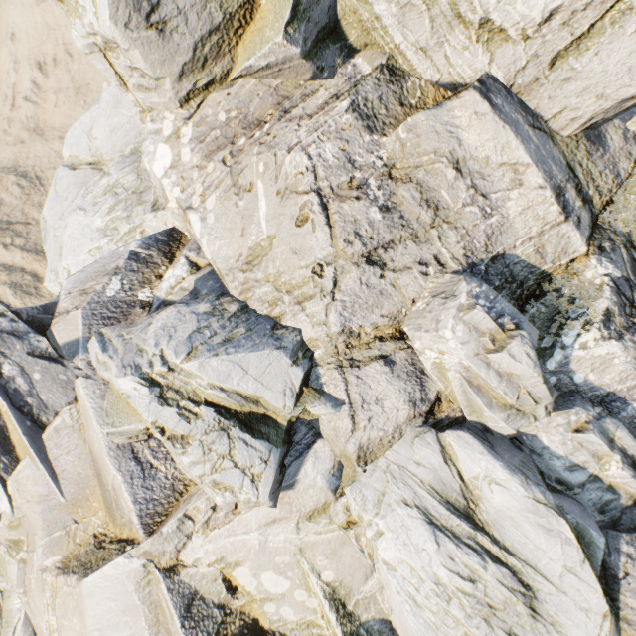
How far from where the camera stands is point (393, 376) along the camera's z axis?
28.3 feet

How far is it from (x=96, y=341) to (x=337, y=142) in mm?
9016

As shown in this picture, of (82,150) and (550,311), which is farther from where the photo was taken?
(82,150)

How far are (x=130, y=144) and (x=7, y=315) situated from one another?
9.64 metres

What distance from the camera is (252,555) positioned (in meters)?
8.87

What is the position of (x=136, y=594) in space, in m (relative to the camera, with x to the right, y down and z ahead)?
(-5.06, 7.72, 8.88)

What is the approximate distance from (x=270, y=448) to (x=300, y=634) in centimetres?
541

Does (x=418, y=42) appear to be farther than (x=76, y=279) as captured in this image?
No

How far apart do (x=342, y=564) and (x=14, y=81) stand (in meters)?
43.6

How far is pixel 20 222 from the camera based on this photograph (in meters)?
20.5

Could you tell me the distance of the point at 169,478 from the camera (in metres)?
9.27

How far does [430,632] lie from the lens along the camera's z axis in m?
7.46

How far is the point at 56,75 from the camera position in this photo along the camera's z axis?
26688mm

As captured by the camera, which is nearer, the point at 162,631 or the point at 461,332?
the point at 461,332

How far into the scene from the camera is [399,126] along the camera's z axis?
28.2ft

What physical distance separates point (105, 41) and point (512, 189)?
454 inches

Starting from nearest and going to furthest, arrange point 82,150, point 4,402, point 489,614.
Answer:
point 489,614, point 4,402, point 82,150

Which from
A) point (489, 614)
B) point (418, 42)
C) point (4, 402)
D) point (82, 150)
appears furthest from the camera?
point (82, 150)

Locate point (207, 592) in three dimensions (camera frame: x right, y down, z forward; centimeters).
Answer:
(-308, 765, 885)

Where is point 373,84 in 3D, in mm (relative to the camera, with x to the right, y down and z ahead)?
(1530, -6464, 8820)

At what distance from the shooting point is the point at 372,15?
8297 mm

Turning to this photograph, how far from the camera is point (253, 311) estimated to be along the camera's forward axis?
9.24m

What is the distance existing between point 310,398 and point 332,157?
21.7 feet
